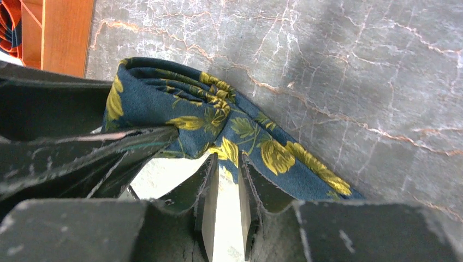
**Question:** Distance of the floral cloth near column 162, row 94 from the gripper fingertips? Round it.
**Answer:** about 2 in

